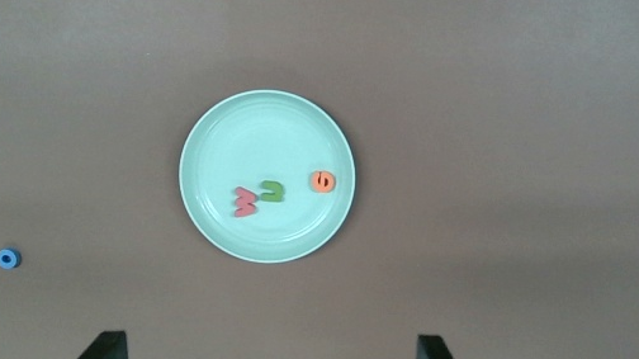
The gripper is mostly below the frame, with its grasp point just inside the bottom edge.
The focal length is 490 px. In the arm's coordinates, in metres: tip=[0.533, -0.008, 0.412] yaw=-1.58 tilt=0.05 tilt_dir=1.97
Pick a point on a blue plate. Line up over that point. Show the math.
Blue plate: pixel (256, 138)
Spot straight below the gripper: (313, 169)
Offset right in the image ≈ -0.064 m
Offset up in the image ≈ 0.037 m
Image right, in the arm's axes = (cos(yaw), sin(yaw)) = (cos(-1.58), sin(-1.58)) = (-0.009, -1.000)
Image up, in the arm's axes = (-sin(yaw), cos(yaw)) = (1.000, -0.009)
Move = offset right × image right + offset up × image up = -0.064 × (-0.009, -1.000) + 0.037 × (1.000, -0.009) = (0.038, 0.064) m
Target = tip + move = (0.533, -0.008) + (0.038, 0.064) = (0.571, 0.056) m
Length of the move = √(0.038² + 0.064²) = 0.074 m
Lined up already (within 0.02 m)? 0.074 ≥ 0.02, so no
